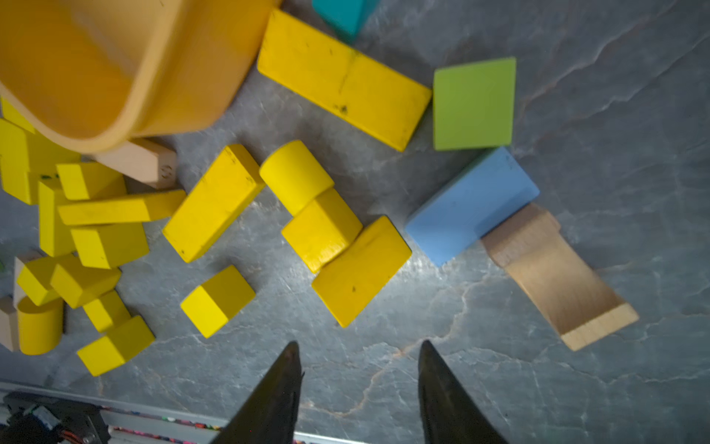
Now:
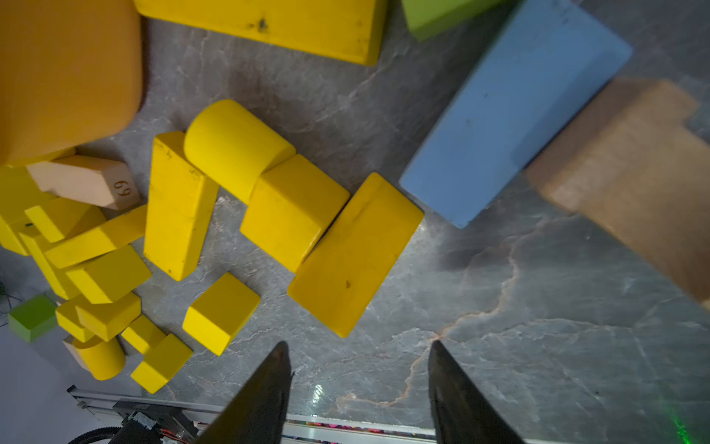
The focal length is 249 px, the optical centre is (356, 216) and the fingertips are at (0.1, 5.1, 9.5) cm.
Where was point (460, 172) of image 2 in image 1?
[444, 231]
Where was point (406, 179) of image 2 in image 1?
[409, 226]
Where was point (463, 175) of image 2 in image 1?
[445, 233]
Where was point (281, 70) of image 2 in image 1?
[339, 132]
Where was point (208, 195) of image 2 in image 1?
[249, 198]
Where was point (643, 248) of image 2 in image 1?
[539, 302]
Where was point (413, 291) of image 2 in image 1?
[390, 310]
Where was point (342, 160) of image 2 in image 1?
[364, 201]
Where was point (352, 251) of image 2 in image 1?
[361, 266]
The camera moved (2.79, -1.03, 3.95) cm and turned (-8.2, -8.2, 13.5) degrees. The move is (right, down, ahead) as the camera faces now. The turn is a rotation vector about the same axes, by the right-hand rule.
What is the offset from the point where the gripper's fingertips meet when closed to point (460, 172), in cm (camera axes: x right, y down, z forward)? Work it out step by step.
Match in image 1: (444, 231)
Lens distortion: small
Without the rotation = (444, 231) rotated by (8.2, 8.2, -13.5) degrees = (484, 168)
Disparity in x = 484 - 460 = 24 px
Pixels from centre = 484 - 356 = 128 px
Depth = (focal length * move right - pixels from centre * move ahead) / disparity = (249 * 2.79 - 128 * 3.95) / 24 = (694.71 - 505.6) / 24 = 189.11 / 24 = 7.9 cm
Right of the camera = (x - centre x) * depth / focal length = (460 - 356) * 7.9 / 249 = 3.3 cm
Down from the camera = (y - centre y) * depth / focal length = (172 - 216) * 7.9 / 249 = -1.4 cm
Offset = (right, down, depth) - fingertips = (3.3, -1.4, 7.9) - (0.1, 5.1, 9.5) = (3.2, -6.5, -1.6) cm
Would closing now pinch that exact spot? no
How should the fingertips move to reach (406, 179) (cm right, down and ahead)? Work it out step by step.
Match in image 1: (409, 226)
Lens distortion: small
Without the rotation = (409, 226) rotated by (8.2, 8.2, -13.5) degrees = (445, 173)
Disparity in x = 445 - 406 = 39 px
Pixels from centre = 445 - 356 = 89 px
Depth = (focal length * move right - pixels from centre * move ahead) / disparity = (249 * 2.79 - 89 * 3.95) / 39 = (694.71 - 351.55) / 39 = 343.16 / 39 = 8.8 cm
Right of the camera = (x - centre x) * depth / focal length = (406 - 356) * 8.8 / 249 = 1.8 cm
Down from the camera = (y - centre y) * depth / focal length = (179 - 216) * 8.8 / 249 = -1.3 cm
Offset = (right, down, depth) - fingertips = (1.8, -1.3, 8.8) - (0.1, 5.1, 9.5) = (1.7, -6.4, -0.7) cm
Would closing now pinch that exact spot? no
